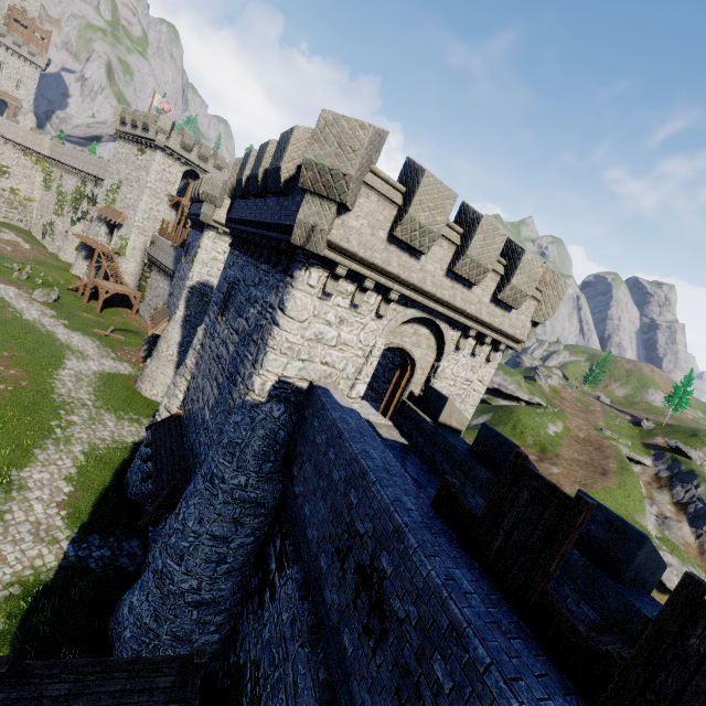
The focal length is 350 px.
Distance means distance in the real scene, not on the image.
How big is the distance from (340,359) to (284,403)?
7.16ft

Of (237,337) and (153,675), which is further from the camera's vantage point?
(237,337)

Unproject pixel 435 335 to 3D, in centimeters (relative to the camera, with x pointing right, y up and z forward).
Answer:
(305, 63, 1309)

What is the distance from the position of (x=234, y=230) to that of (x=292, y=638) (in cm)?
1484

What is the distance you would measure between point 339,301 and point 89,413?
824 inches

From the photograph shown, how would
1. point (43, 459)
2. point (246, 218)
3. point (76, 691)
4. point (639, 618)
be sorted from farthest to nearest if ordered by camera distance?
point (43, 459)
point (246, 218)
point (76, 691)
point (639, 618)

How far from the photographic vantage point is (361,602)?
5.54 m

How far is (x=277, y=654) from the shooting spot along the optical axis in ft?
27.4

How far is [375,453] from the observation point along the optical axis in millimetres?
7316

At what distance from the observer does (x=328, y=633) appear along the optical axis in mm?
5938

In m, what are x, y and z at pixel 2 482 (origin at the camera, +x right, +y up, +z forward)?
(-15.16, -5.61, 15.28)

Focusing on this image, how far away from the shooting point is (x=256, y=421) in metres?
10.1

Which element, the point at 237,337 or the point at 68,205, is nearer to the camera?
the point at 237,337

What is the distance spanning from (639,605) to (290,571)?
286 inches

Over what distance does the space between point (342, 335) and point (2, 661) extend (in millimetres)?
10291

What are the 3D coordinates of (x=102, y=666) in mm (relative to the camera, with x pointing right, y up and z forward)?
(-5626, -7036, 7914)

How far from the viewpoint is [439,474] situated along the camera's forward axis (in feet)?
34.2

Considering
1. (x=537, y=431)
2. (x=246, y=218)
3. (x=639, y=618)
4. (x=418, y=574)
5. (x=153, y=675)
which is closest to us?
(x=418, y=574)

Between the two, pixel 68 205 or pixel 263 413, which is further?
pixel 68 205

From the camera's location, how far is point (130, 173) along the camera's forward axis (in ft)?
146

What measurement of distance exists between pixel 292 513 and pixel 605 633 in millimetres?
6613

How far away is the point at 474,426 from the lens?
4878 cm

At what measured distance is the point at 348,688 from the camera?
5191mm
